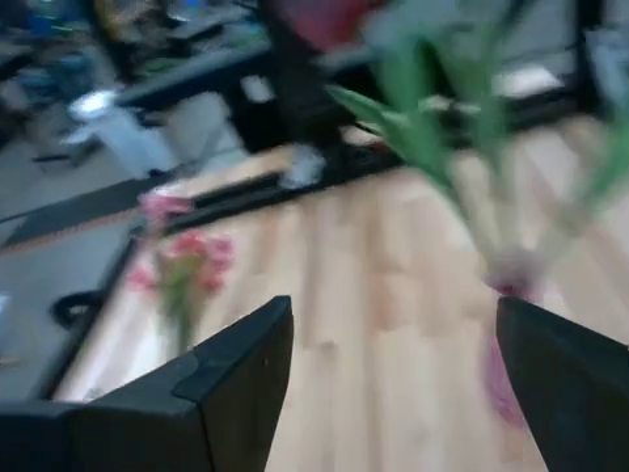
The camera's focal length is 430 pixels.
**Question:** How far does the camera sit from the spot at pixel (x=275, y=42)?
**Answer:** Somewhere near 516 mm.

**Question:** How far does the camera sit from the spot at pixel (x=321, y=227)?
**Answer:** Somewhere near 582 mm.

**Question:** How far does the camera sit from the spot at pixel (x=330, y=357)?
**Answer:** Somewhere near 419 mm.

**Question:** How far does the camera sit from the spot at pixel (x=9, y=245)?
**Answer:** Somewhere near 3284 mm.

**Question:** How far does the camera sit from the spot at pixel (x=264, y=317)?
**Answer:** Somewhere near 92 mm.

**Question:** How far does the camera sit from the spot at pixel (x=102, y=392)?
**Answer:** Somewhere near 515 mm.

